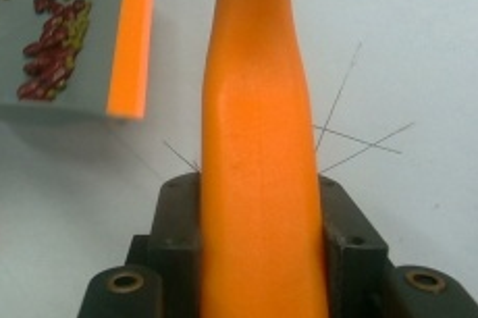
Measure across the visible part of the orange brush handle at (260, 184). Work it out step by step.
Physical size ~ 2.2 cm
Endpoints: (203, 187), (317, 183)
Size in the image = sqrt((317 - 203)**2 + (187 - 183)**2) = 114 px
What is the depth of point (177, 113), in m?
0.279
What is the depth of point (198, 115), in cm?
27.7
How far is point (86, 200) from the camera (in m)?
0.248
